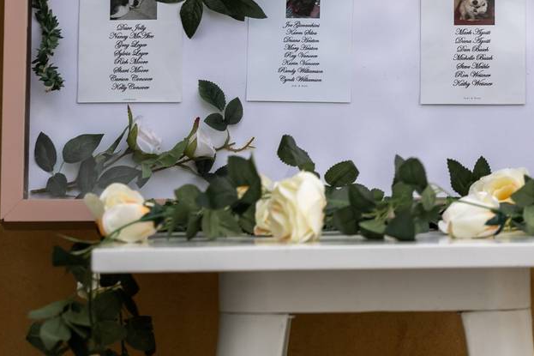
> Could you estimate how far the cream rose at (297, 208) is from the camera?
52.9in
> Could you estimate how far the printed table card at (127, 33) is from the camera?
61.8in
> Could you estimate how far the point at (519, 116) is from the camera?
61.8in
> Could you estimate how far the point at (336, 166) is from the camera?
59.4in
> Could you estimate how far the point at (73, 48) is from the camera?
61.8in
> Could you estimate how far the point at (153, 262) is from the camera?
51.1in
